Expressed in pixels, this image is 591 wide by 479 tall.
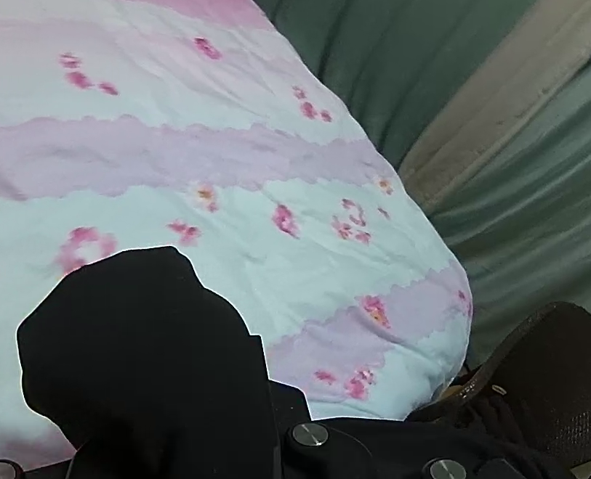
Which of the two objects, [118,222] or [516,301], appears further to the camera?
[516,301]

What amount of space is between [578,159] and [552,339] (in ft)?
2.833

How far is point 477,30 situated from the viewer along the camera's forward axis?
1.599 m

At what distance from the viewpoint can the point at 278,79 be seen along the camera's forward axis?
1.080 metres

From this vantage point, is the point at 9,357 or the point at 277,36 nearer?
the point at 9,357

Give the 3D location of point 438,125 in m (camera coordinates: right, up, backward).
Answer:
(0.617, 0.475, -1.808)

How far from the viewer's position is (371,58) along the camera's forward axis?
1937mm

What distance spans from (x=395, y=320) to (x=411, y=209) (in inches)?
16.07

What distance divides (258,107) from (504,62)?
119.1cm

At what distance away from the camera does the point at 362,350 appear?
0.757 m

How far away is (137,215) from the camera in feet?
1.989

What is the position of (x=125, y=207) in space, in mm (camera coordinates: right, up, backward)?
(-237, 46, -600)

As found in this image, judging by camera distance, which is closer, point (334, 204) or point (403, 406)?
point (403, 406)

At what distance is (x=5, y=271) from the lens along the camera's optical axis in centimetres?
44.0

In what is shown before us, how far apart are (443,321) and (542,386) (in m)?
0.353

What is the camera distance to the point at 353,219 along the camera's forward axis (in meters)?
0.985

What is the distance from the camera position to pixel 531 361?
3.287ft

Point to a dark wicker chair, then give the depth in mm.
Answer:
[569, 380], 950 mm

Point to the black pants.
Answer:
(170, 366)
